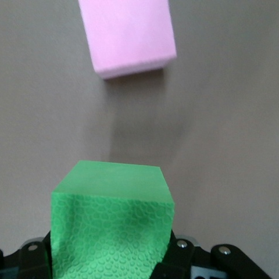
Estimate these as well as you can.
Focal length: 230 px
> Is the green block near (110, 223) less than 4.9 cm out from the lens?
No.
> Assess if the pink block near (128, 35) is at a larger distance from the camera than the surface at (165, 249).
Yes.
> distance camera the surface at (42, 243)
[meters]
Looks like 0.112 m.
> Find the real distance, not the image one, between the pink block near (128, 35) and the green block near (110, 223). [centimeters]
~12.2 cm
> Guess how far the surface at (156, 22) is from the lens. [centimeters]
Roughly 15.4 cm.
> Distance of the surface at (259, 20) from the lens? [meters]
Estimated at 0.213 m.
